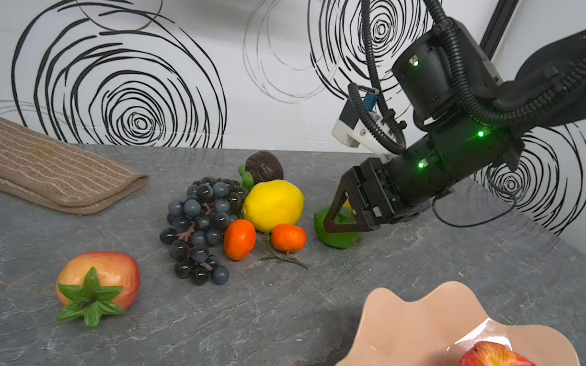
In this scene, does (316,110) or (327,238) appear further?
(316,110)

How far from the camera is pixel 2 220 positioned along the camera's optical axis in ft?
1.181

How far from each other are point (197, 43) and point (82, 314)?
1.537 ft

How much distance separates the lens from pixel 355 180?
35.0cm

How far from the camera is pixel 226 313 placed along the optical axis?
1.007ft

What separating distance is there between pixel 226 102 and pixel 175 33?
132 millimetres

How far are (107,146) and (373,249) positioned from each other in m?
0.445

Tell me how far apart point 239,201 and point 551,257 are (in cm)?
55.1

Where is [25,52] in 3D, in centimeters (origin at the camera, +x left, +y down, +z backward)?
(38.6, -17.2, -51.4)

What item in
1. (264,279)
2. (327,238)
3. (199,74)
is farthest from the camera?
(199,74)

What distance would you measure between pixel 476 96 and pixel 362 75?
0.479 metres

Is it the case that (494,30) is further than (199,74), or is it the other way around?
(494,30)

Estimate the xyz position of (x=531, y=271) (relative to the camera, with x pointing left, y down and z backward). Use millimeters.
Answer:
(-383, 133, -481)

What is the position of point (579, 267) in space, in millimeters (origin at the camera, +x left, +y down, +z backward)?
(-503, 139, -522)

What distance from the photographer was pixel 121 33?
550 mm

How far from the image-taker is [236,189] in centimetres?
41.2

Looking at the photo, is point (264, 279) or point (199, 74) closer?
point (264, 279)

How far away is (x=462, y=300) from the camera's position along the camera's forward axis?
298 mm

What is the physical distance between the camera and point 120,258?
0.917ft

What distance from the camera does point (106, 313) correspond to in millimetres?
261

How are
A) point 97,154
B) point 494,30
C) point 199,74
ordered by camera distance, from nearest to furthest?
point 97,154 < point 199,74 < point 494,30

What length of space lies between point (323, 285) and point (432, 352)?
0.436 feet

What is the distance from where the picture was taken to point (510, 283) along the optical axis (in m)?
0.441
